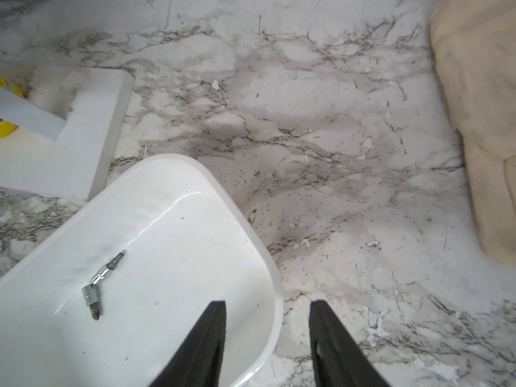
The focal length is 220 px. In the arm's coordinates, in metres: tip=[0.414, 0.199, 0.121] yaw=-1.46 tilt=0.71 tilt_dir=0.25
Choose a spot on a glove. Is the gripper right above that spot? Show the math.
Glove: pixel (503, 134)
Going straight down, the gripper lands at: (276, 280)
Offset right in the image ≈ 0.201 m
Offset up in the image ≈ 0.121 m
Image right, in the arm's axes = (cos(yaw), sin(yaw)) = (cos(-1.46), sin(-1.46)) = (0.111, -0.994)
Image up, in the arm's axes = (-sin(yaw), cos(yaw)) = (0.994, 0.111)
Move = offset right · image right + offset up · image up = 0.201 · (0.111, -0.994) + 0.121 · (0.994, 0.111) = (0.143, -0.186) m
Goal = tip + move = (0.414, 0.199) + (0.143, -0.186) = (0.557, 0.013) m
Distance to move = √(0.143² + (-0.186)²) = 0.235 m
Lined up (within 0.02 m)? 0.235 ≥ 0.02, so no
